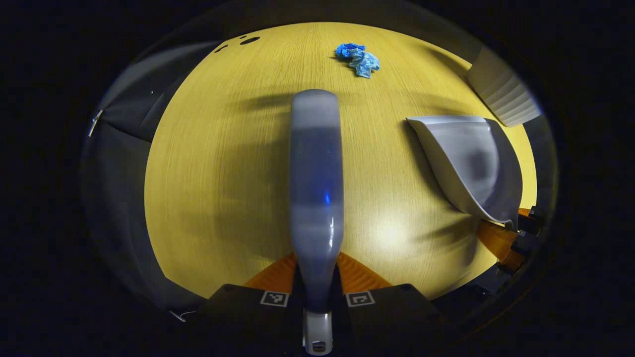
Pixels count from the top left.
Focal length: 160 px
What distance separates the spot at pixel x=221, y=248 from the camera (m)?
The spot at pixel x=221, y=248 sits about 0.142 m away.
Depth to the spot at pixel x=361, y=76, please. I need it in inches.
Somewhere near 6.0 in.
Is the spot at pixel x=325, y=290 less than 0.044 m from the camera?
No
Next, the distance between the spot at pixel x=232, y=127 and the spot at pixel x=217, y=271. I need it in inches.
Approximately 8.0 in.
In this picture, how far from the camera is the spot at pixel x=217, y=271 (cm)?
Somewhere near 14.0 cm.
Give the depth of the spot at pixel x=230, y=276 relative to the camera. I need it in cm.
I'd estimate 13.9 cm.
